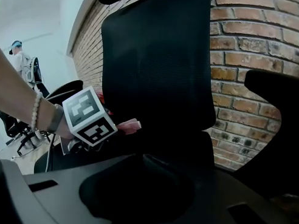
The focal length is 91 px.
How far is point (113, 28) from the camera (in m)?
0.372
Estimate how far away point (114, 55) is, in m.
0.387
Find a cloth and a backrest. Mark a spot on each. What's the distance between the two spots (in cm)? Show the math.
Cloth: pixel (129, 125), depth: about 28.9 cm
Backrest: pixel (156, 54), depth: about 28.5 cm
Difference in the image plane: about 25.5 cm
Depth difference = 28.9 - 28.5 = 0.4 cm
Total distance = sqrt(difference in the image plane^2 + depth difference^2) = sqrt(25.5^2 + 0.4^2) = 25.5 cm
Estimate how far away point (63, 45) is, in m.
1.506
